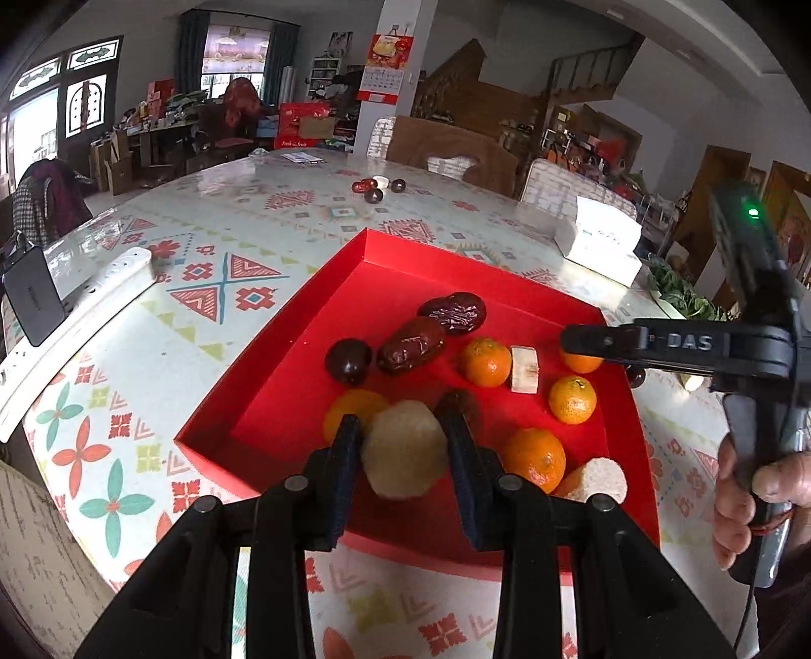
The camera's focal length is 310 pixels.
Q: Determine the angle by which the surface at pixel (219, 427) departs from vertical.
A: 3 degrees
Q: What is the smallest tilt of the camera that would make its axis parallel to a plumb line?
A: 50 degrees
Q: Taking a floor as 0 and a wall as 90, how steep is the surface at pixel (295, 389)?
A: 0 degrees
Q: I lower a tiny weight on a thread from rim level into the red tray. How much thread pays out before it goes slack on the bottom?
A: 1.2 inches
